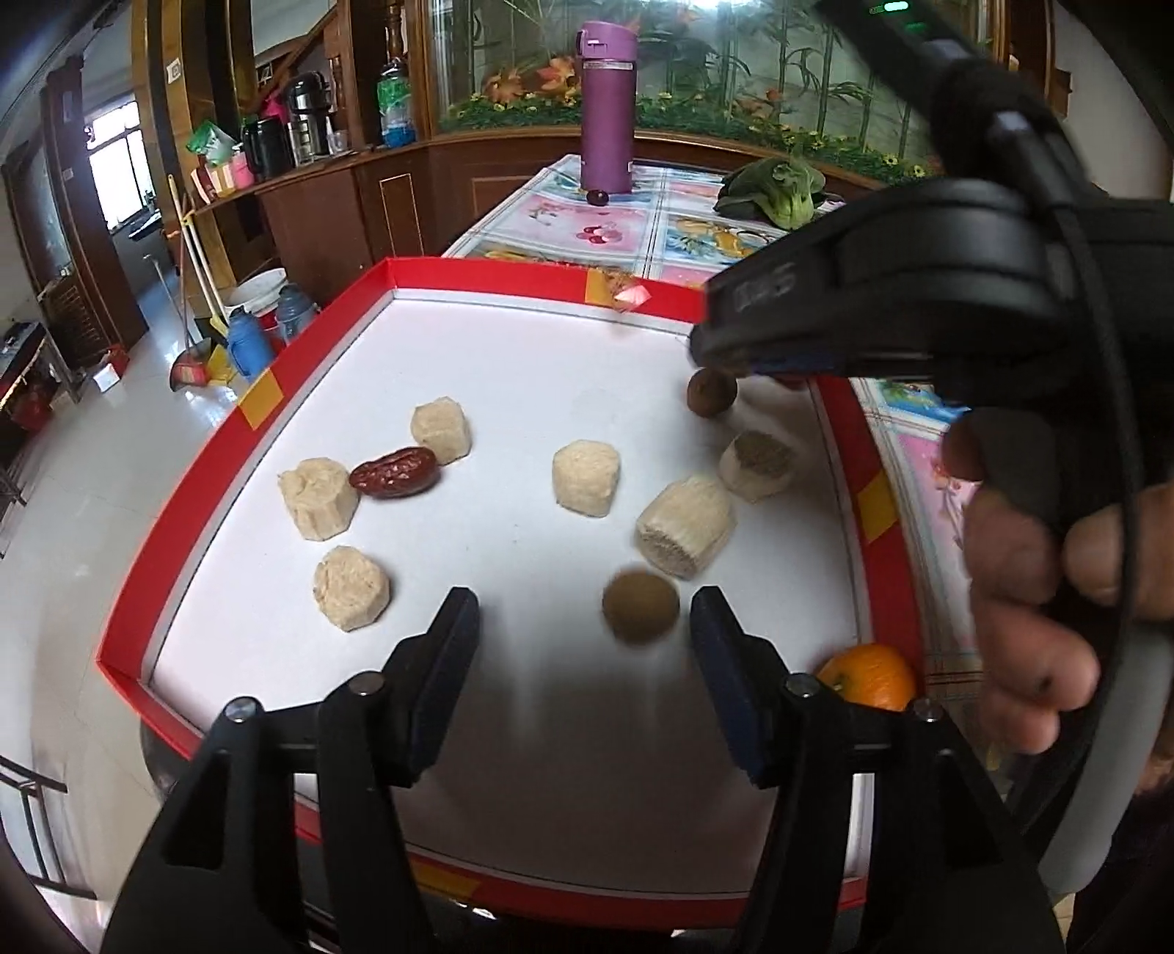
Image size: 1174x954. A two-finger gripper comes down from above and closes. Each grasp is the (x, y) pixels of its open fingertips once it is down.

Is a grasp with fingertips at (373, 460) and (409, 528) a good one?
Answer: Yes

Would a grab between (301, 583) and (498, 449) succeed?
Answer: No

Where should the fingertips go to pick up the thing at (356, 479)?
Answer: [[282, 531], [484, 429]]

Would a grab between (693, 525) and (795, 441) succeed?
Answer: No

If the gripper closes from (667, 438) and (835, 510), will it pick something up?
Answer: Yes

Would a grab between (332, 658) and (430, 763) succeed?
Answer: No

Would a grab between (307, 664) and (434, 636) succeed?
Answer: No

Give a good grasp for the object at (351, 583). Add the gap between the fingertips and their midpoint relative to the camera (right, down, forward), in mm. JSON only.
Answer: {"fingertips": [[306, 641], [406, 552]], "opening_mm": 46, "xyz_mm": [-72, 36, 128]}

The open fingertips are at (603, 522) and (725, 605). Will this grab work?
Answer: Yes

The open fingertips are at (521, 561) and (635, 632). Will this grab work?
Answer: No

